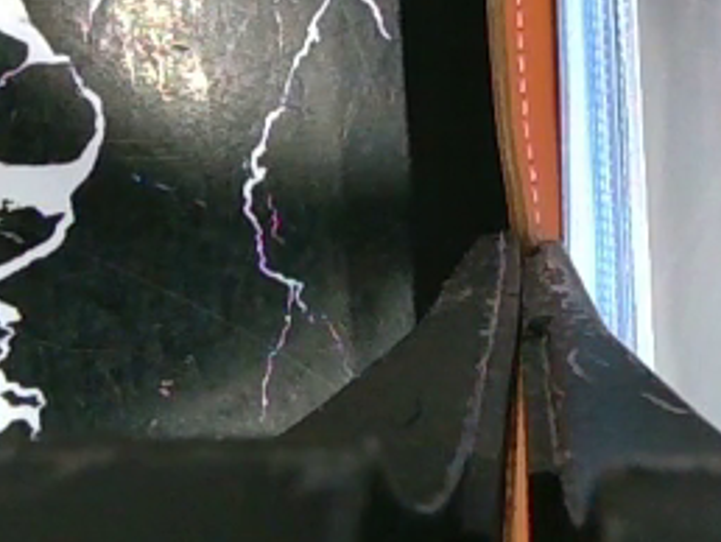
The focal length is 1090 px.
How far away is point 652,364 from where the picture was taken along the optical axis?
162mm

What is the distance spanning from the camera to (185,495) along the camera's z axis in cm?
3.6

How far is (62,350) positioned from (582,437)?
0.089m

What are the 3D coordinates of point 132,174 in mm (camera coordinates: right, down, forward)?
(-29, -13, 149)

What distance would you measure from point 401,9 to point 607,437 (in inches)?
3.53

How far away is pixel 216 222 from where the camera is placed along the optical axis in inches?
6.08

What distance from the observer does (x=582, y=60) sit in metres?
0.143

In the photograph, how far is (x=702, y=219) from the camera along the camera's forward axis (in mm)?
160

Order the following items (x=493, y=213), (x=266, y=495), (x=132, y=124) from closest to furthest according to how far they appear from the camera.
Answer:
(x=266, y=495), (x=132, y=124), (x=493, y=213)

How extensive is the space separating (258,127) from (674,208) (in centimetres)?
6.1

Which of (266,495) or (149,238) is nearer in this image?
(266,495)

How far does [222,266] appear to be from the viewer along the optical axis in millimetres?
156

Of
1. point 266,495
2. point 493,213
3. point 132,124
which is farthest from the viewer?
point 493,213

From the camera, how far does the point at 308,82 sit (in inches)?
6.05

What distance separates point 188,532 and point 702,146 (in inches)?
5.35

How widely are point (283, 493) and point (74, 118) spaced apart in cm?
11.6

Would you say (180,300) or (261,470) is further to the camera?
(180,300)

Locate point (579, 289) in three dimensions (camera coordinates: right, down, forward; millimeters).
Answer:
(25, 2, 122)

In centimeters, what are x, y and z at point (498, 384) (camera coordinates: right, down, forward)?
(1.2, 1.0, 9.6)

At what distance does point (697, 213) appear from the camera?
0.522 ft

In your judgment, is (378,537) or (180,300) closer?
(378,537)

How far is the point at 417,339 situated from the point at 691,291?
0.233 feet

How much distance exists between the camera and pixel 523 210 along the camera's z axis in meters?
0.145
